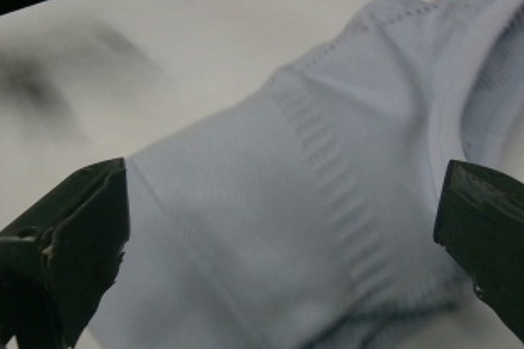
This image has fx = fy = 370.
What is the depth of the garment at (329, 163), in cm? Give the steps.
Actual size: about 12.8 cm
Edges: (273, 76), (427, 315)
Size in the image = sqrt((427 - 273)^2 + (315 - 76)^2) = 284 px
Depth = focal length * actual size / size in the image = 370 * 12.8 / 284 = 16.7 cm
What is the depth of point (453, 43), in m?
0.19
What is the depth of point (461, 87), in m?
0.17
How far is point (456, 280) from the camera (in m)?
0.14
